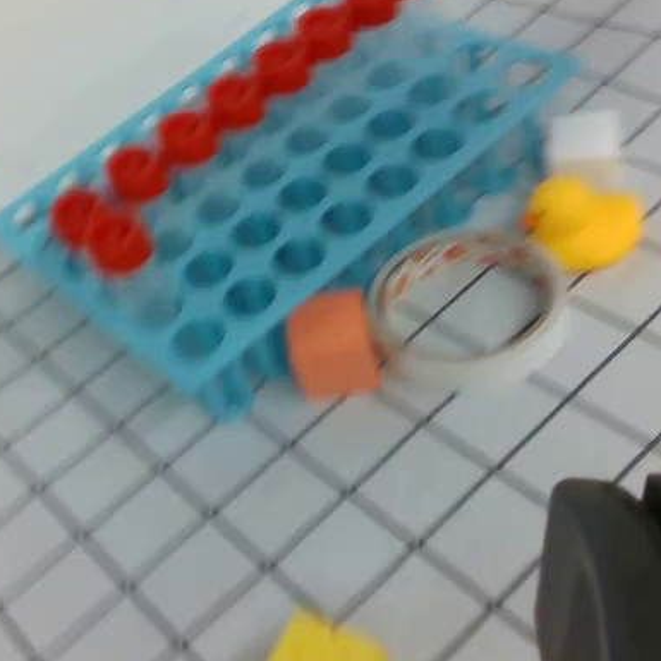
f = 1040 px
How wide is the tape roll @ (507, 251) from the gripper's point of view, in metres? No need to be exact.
Maybe 0.09 metres.
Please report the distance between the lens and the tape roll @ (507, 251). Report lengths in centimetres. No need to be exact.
The camera is 51 centimetres from the tape roll @ (507, 251).
